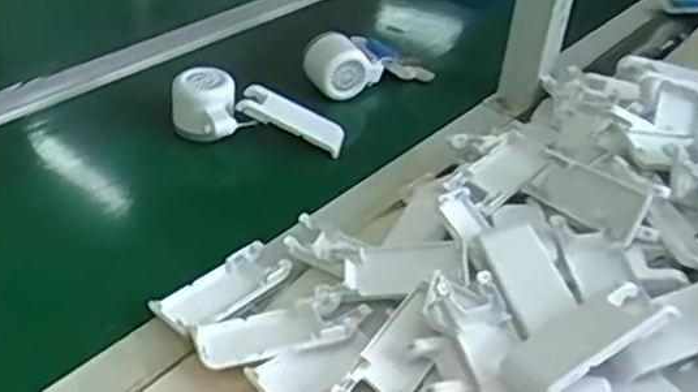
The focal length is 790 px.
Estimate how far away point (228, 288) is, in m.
0.57
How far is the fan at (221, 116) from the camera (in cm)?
75.8
